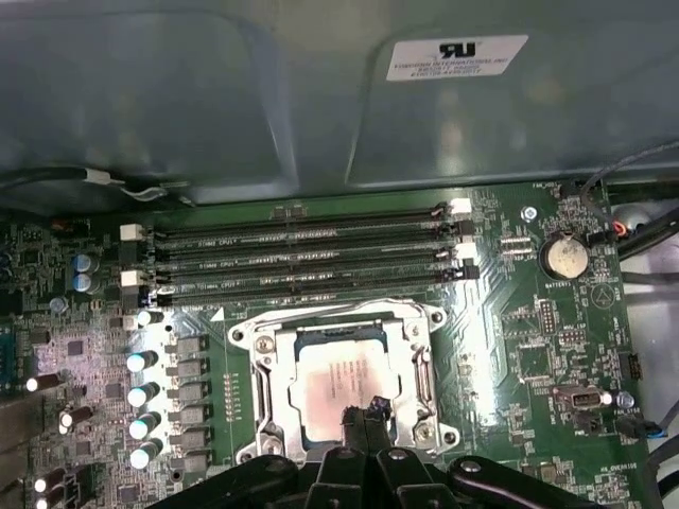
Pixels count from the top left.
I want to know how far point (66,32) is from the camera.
82 mm.

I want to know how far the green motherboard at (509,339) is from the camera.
205 mm.

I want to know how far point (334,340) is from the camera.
194 mm.

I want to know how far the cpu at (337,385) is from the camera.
191 mm.

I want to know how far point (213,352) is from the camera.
198 mm.

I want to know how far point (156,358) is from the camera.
196 mm.

